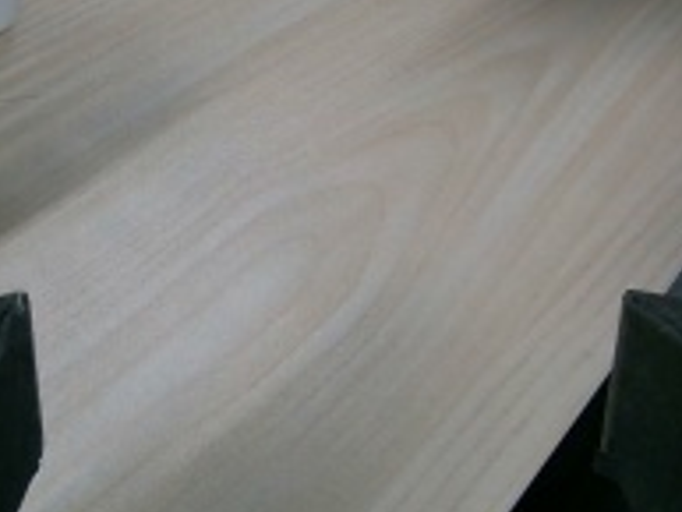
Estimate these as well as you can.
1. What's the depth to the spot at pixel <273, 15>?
19.5 cm
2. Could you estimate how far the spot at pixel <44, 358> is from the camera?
13.1 cm
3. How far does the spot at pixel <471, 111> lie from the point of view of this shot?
19.7 cm
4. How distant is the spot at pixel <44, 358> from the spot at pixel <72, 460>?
1.9 cm
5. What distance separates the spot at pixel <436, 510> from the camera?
13.9 cm
